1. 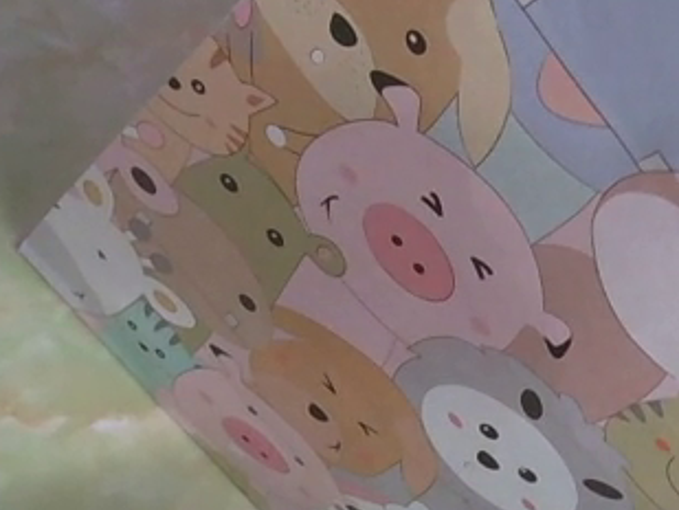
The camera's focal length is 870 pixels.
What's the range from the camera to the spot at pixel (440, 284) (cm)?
The spot at pixel (440, 284) has a depth from the camera of 19.5cm.
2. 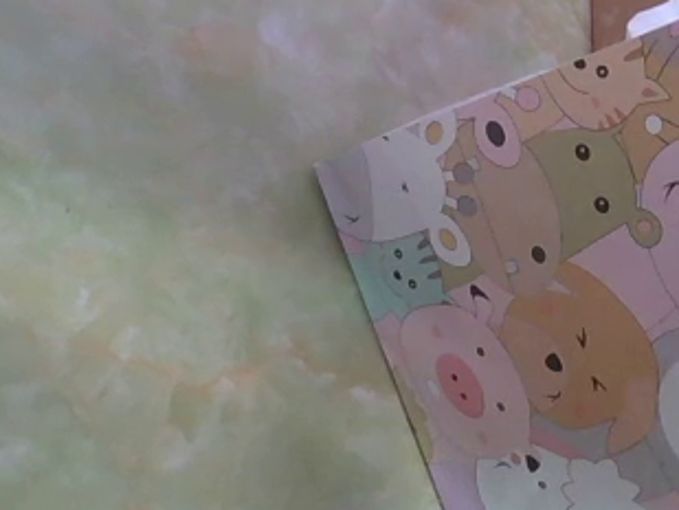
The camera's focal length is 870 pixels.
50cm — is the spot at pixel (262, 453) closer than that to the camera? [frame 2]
Yep
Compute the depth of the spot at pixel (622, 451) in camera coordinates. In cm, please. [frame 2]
Measured from the camera, the spot at pixel (622, 451) is 29.4cm away.
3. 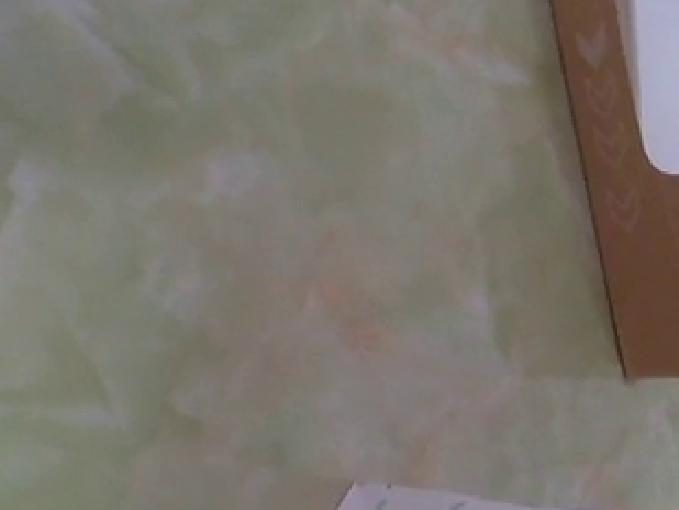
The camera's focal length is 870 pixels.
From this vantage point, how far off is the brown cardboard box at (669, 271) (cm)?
In this image, the depth of the brown cardboard box at (669, 271) is roughly 25.3cm.
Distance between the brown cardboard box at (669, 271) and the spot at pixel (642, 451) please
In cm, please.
Measured in 3D, the distance from the brown cardboard box at (669, 271) to the spot at pixel (642, 451) is 6.5cm.
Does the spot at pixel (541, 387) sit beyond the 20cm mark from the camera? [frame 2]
Yep
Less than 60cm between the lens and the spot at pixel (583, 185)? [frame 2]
Yep
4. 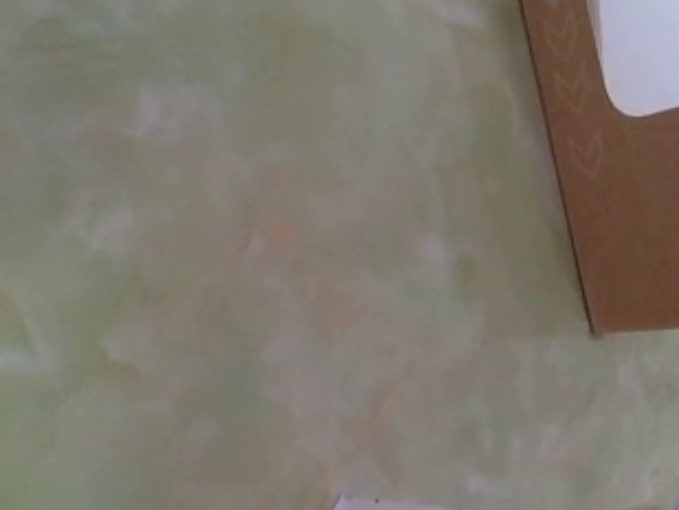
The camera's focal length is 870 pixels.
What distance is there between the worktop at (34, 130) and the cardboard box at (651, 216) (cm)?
The 3D distance between the worktop at (34, 130) and the cardboard box at (651, 216) comes to 16.5cm.
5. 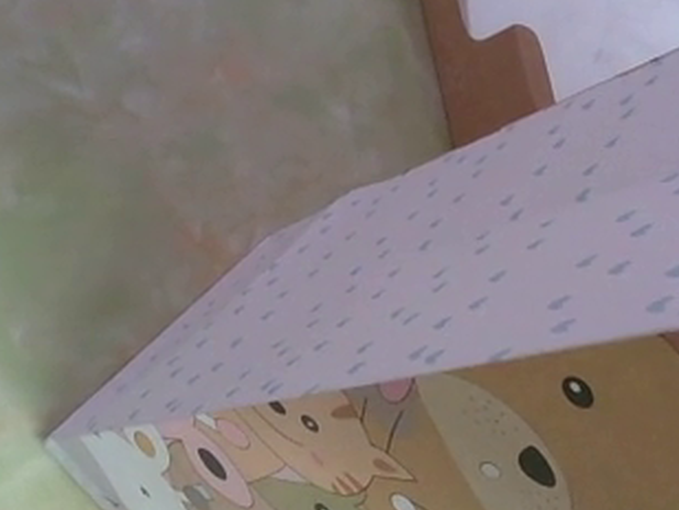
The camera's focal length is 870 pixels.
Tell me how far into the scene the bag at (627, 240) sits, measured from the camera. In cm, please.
Along the camera's viewing axis, the bag at (627, 240) is 13.4cm out.
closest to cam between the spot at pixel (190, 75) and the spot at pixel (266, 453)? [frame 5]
Comparing the spot at pixel (190, 75) and the spot at pixel (266, 453), the smaller distance from the camera belongs to the spot at pixel (266, 453).
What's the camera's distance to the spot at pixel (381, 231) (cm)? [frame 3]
The distance between the lens and the spot at pixel (381, 231) is 21.6cm.
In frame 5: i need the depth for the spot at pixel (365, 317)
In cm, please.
The camera's distance to the spot at pixel (365, 317) comes out to 18.0cm.
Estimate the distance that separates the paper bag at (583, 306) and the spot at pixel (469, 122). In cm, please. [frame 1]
distance from the paper bag at (583, 306) to the spot at pixel (469, 122) is roughly 4.6cm
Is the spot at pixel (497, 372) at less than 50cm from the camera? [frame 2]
Yep
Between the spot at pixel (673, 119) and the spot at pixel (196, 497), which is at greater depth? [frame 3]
Seen from the camera, of the spot at pixel (673, 119) and the spot at pixel (196, 497) the further one is the spot at pixel (673, 119).
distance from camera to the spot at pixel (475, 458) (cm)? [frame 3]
The spot at pixel (475, 458) is at a depth of 22.8cm.
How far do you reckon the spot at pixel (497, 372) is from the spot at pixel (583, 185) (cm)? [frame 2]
The estimated distance from the spot at pixel (583, 185) to the spot at pixel (497, 372) is 8.5cm.
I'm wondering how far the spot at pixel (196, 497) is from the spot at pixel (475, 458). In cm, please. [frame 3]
The distance of the spot at pixel (475, 458) from the spot at pixel (196, 497) is about 8.4cm.
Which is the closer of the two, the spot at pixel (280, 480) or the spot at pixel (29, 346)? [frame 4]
Comparing how far the spot at pixel (280, 480) and the spot at pixel (29, 346) are from the camera, the nearer is the spot at pixel (29, 346).
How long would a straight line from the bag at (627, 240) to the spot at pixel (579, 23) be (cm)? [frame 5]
The straight-line distance between the bag at (627, 240) and the spot at pixel (579, 23) is 33.8cm.
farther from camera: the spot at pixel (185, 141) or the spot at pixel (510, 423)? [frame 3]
When the spot at pixel (185, 141) and the spot at pixel (510, 423) are compared by camera distance, the farther is the spot at pixel (510, 423).
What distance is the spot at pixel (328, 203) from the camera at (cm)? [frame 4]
The depth of the spot at pixel (328, 203) is 20.6cm.
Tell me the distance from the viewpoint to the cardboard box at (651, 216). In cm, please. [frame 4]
The cardboard box at (651, 216) sits 24.2cm from the camera.
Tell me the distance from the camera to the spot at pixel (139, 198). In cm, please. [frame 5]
The distance between the lens and the spot at pixel (139, 198) is 29.5cm.
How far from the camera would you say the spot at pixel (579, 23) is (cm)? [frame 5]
The spot at pixel (579, 23) has a depth from the camera of 44.2cm.
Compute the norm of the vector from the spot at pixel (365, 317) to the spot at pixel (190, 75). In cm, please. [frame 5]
The distance from the spot at pixel (365, 317) to the spot at pixel (190, 75) is 16.8cm.
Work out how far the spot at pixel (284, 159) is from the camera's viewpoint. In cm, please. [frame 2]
Along the camera's viewing axis, the spot at pixel (284, 159) is 34.8cm out.
